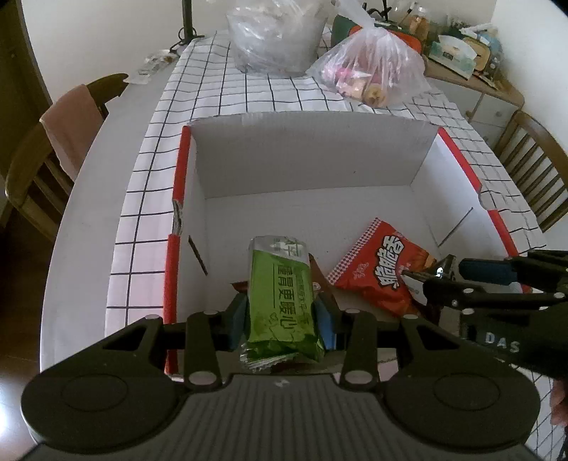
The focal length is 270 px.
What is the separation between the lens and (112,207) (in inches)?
11.88

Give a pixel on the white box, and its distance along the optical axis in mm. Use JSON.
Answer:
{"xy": [309, 167], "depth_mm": 291}

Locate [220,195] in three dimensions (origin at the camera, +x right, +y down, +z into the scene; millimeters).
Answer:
(-71, -48, 304)

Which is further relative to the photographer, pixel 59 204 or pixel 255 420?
pixel 59 204

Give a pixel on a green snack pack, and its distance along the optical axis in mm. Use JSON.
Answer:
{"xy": [279, 301], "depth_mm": 134}

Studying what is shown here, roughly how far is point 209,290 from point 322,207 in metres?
0.159

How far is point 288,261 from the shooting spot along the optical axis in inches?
5.97

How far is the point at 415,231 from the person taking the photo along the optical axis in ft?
0.989

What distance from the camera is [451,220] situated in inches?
10.22

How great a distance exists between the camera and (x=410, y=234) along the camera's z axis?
0.299m

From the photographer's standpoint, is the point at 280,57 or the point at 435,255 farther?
the point at 280,57

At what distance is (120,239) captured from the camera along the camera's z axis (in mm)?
274

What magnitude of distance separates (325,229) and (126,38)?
0.917m

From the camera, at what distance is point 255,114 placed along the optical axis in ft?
0.755

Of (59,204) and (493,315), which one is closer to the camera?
(493,315)

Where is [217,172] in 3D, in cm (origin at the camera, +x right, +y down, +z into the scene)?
(-6.9, -6.8, 27.5)

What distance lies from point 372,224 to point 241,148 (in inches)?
6.49

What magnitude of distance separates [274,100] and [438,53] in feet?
2.256

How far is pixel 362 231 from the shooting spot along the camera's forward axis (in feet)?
0.973

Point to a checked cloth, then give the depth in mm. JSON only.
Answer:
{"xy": [248, 95], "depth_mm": 443}
